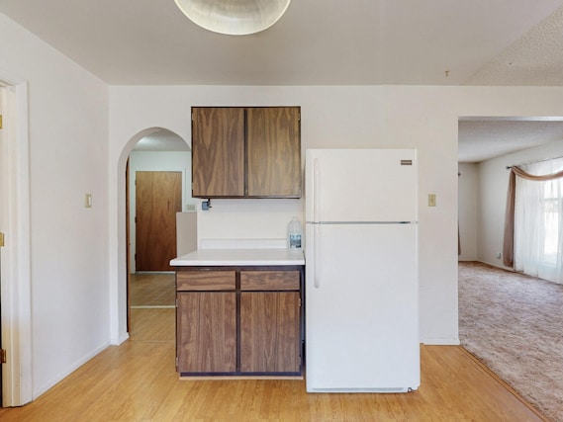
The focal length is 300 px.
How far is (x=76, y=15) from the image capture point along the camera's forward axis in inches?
70.4

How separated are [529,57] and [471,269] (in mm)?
5124

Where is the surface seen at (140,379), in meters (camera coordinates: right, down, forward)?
(-1.02, 1.23, 2.19)

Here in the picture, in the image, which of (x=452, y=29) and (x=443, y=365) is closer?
(x=452, y=29)

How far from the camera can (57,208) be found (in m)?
2.20

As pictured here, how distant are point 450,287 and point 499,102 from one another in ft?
5.76

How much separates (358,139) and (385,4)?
3.95 feet

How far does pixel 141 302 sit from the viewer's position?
3.97 metres

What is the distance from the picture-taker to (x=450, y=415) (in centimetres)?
178

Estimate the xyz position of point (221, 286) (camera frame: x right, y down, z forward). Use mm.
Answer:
(-423, 528, 2109)

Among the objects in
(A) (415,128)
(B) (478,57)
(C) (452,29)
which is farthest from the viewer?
(A) (415,128)

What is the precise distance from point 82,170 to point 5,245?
80 cm

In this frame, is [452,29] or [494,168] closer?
[452,29]

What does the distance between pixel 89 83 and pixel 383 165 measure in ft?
8.08

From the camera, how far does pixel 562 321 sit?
129 inches

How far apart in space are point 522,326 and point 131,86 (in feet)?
15.1

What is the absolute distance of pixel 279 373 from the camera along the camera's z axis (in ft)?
7.00

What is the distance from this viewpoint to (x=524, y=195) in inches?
219

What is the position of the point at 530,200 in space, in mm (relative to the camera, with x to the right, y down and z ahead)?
(4562, -199, 5430)

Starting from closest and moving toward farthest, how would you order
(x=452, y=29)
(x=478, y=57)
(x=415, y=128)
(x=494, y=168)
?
(x=452, y=29), (x=478, y=57), (x=415, y=128), (x=494, y=168)

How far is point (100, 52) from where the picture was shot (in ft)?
7.28

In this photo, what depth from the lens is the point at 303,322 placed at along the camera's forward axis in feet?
7.24

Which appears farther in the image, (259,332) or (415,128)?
(415,128)
